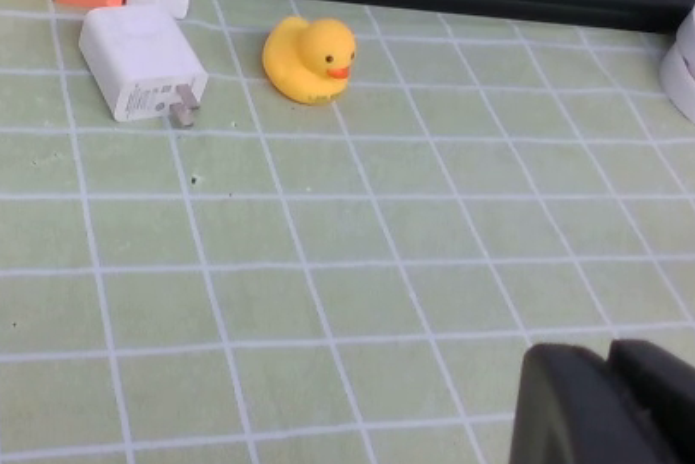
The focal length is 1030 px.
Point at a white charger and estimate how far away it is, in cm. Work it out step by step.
Position in the image: (144, 65)
Edges: (116, 7), (170, 116)
Span in the image = sqrt((170 - 116)^2 + (116 - 7)^2) = 122 px
Real span ≈ 6.0 cm
Depth = focal length * real span / span in the image = 1030 * 6.0 / 122 = 50.7 cm
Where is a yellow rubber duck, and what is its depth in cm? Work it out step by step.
Position in the image: (308, 57)
Edges: (262, 58), (351, 63)
Span in the image = sqrt((351 - 262)^2 + (63 - 58)^2) = 89 px
Real span ≈ 4.8 cm
Depth = focal length * real span / span in the image = 1030 * 4.8 / 89 = 55.6 cm
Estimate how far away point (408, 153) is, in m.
0.534
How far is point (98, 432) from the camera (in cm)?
38.2
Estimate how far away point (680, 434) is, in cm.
9.2
